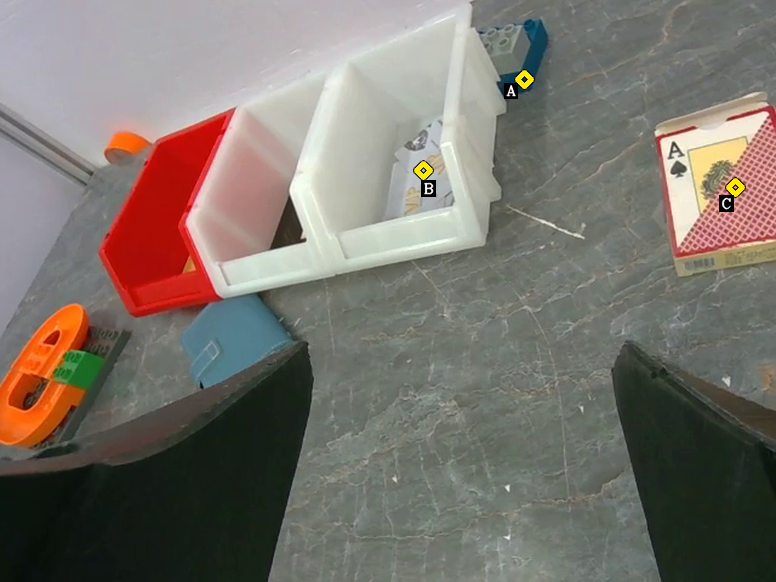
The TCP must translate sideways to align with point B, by 3.4 cm left.
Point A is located 33.5 cm from the end effector's fingertips.
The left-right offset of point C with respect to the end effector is 14.5 cm right.
